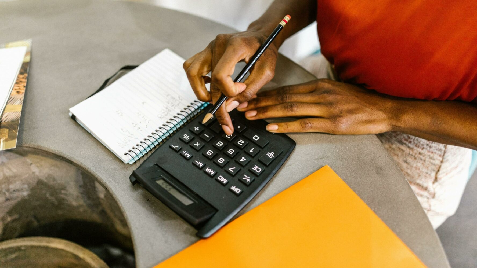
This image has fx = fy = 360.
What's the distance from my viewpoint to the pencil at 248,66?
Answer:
Roughly 45.8 cm from the viewpoint.
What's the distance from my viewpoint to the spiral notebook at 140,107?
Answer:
Roughly 48.7 cm from the viewpoint.
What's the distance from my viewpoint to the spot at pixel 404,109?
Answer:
Roughly 48.1 cm from the viewpoint.
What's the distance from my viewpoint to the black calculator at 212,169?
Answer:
Roughly 41.4 cm from the viewpoint.
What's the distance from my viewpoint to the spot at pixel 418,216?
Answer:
Roughly 40.3 cm from the viewpoint.
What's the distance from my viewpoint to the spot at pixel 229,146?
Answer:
Roughly 43.6 cm from the viewpoint.
